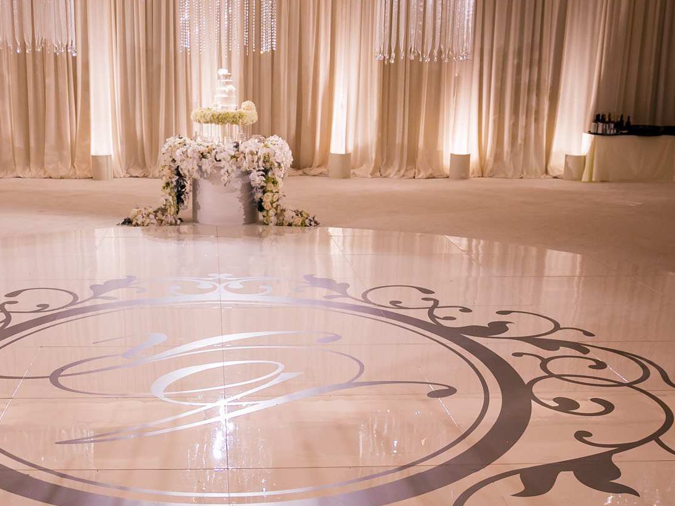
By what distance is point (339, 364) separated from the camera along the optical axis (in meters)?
3.88

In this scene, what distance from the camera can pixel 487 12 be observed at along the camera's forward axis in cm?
1153

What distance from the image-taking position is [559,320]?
4.77m

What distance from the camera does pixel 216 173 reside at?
7130mm

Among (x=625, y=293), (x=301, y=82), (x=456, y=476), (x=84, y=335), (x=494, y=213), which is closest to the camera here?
(x=456, y=476)

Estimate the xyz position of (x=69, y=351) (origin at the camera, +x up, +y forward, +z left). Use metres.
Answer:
(-0.50, 3.88, 1.34)

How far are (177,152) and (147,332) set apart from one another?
10.7 ft

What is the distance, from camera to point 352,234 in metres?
7.00

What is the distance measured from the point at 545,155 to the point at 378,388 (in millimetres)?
9004

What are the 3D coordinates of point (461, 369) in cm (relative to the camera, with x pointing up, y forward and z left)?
(-56, 390, -58)

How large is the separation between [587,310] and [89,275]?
10.4 feet

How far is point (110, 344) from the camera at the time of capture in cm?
401

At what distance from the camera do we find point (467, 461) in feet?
9.75

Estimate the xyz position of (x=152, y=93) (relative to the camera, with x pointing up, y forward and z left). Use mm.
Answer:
(2249, 11174, 2598)

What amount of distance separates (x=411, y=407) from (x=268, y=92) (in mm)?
8519

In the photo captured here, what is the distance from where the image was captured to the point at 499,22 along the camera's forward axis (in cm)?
1158

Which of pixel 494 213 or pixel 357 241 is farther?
pixel 494 213

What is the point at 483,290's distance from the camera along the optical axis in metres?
5.34

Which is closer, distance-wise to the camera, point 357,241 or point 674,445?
point 674,445

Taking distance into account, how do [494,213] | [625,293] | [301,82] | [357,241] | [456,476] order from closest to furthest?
[456,476]
[625,293]
[357,241]
[494,213]
[301,82]

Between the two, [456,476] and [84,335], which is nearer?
[456,476]

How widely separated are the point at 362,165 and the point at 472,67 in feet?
6.52

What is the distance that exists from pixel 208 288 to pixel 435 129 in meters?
7.26
